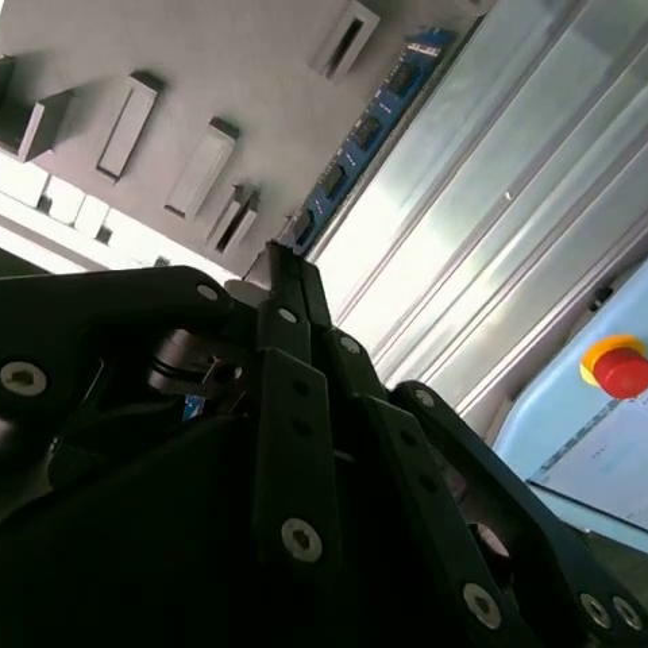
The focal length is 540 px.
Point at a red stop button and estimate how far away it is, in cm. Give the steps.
Pixel: (623, 371)
Edge pixels: (605, 353), (643, 391)
Apparent span = √((643 − 605)² + (391 − 353)²) = 54 px
Actual span ≈ 2.9 cm
Distance = focal length × actual span ÷ apparent span = 540 × 2.9 ÷ 54 = 29.0 cm
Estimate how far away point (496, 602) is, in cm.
7.1
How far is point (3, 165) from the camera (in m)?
0.313
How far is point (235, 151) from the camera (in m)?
0.297
